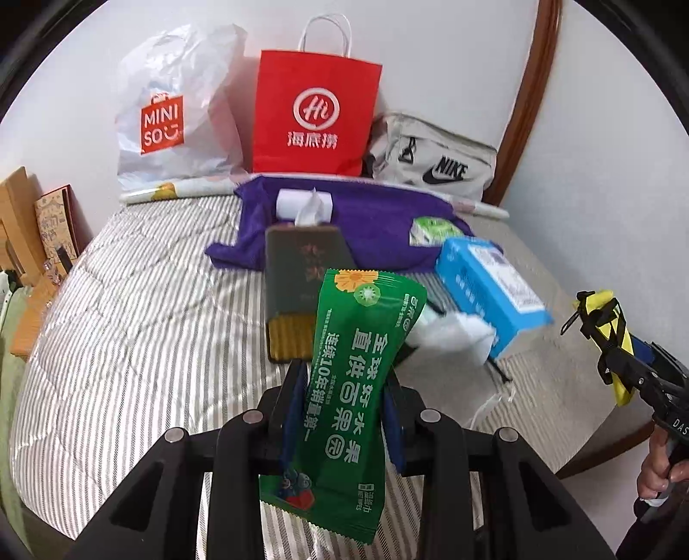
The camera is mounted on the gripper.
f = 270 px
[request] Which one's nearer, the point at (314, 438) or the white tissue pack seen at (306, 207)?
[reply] The point at (314, 438)
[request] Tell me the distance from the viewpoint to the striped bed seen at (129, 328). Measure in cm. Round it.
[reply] About 20 centimetres
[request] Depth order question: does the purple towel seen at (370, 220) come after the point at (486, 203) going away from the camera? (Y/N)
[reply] N
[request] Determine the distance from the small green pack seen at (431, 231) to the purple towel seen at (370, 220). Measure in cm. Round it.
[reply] About 10 centimetres
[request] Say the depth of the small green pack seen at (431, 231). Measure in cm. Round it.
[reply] About 37 centimetres
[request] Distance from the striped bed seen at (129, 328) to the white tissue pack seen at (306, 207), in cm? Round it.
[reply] About 26 centimetres
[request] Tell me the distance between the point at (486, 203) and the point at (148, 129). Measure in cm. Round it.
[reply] About 94 centimetres
